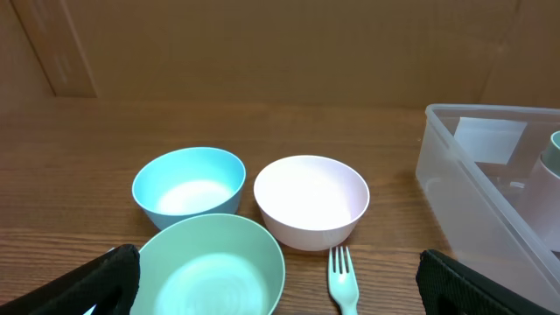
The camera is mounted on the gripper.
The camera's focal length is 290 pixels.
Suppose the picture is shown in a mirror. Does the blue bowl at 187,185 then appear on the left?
no
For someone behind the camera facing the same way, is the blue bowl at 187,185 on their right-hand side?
no
